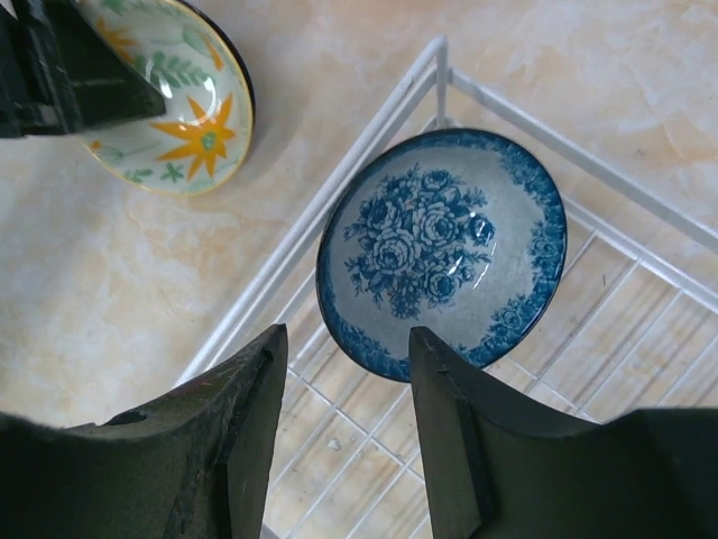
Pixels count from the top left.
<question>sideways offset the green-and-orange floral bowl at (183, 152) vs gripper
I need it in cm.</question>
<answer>About 11.9 centimeters left, I think.</answer>
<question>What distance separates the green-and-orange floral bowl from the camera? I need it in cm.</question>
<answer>Close to 30.7 centimeters.</answer>
